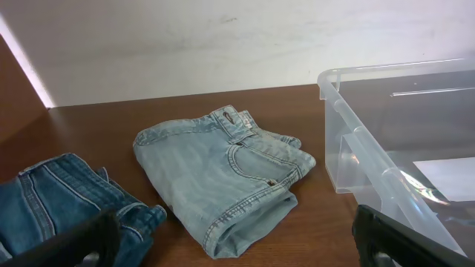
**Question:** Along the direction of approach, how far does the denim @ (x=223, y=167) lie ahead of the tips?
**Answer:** Around 8.2 in

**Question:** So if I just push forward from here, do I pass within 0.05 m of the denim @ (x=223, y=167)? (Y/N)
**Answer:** N

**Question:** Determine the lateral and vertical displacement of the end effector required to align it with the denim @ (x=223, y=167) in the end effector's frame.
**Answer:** Left 0.8 in / down 4.5 in

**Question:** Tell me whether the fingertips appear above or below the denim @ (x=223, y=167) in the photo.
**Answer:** Below

